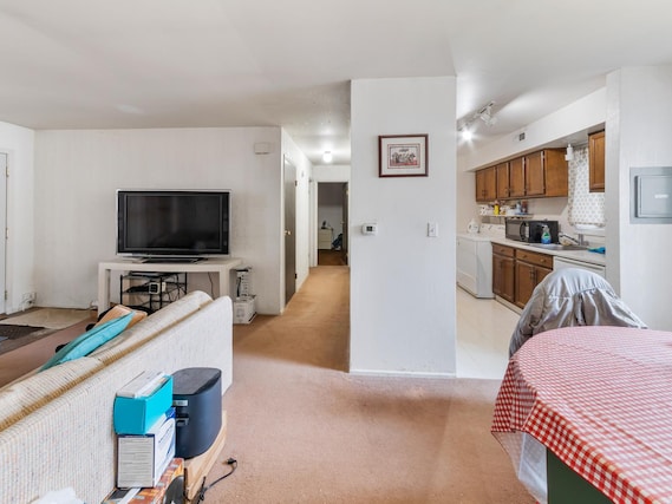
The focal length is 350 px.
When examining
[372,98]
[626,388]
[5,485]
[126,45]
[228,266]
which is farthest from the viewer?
[228,266]

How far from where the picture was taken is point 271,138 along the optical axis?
432cm

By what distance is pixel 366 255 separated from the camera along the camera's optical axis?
2846 millimetres

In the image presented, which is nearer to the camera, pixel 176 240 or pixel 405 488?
pixel 405 488

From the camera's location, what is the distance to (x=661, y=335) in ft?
4.70

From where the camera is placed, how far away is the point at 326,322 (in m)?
4.17

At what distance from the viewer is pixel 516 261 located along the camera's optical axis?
4514 millimetres

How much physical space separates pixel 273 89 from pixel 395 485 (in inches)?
117

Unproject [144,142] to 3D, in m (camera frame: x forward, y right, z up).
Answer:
(4.38, -2.42, 1.39)

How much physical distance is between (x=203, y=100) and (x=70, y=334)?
109 inches

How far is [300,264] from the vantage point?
617 centimetres

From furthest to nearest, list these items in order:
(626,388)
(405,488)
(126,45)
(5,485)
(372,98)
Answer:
(372,98) > (126,45) > (405,488) > (626,388) > (5,485)

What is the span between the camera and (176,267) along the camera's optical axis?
3838 millimetres

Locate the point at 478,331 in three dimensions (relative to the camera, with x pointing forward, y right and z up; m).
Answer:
(3.85, 1.56, -0.86)

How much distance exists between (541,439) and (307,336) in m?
2.94

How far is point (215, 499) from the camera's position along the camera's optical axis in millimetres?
1538

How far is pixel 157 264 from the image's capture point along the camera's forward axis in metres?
3.90

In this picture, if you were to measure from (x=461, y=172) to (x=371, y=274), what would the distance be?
470cm

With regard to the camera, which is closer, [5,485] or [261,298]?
[5,485]

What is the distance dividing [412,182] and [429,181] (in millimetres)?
128

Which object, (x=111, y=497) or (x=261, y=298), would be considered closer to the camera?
(x=111, y=497)

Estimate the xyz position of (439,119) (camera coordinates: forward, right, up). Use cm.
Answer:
(276, 81, 104)

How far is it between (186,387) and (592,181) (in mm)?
4085
